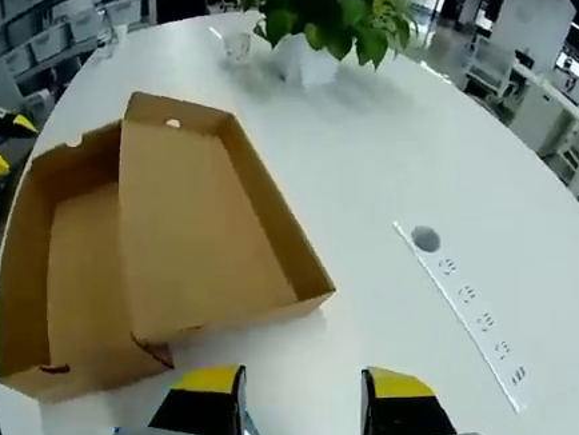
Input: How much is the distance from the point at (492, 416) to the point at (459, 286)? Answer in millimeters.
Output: 164
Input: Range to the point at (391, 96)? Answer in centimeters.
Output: 59.7
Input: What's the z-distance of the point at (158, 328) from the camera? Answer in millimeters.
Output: 161
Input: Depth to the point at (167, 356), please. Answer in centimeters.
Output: 20.7
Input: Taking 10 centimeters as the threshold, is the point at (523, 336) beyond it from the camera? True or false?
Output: true
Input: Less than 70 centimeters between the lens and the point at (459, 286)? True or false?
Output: true
